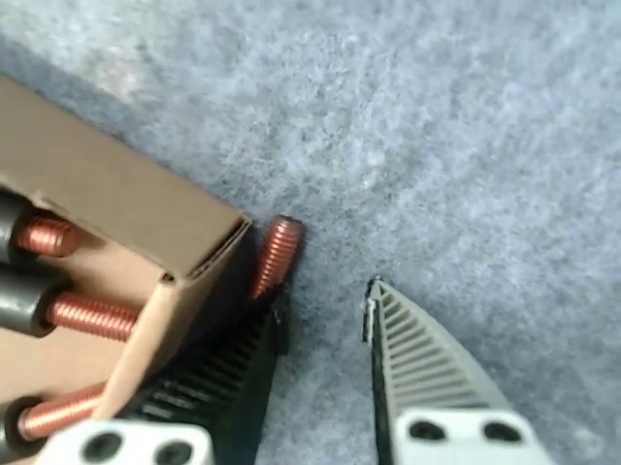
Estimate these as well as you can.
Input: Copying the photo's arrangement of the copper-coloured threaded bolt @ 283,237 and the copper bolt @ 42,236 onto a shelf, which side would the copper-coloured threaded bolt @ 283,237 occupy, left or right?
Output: right
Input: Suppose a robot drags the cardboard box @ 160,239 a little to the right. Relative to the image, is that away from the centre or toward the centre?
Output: toward the centre
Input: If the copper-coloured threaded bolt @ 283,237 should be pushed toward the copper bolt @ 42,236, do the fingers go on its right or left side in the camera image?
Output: right
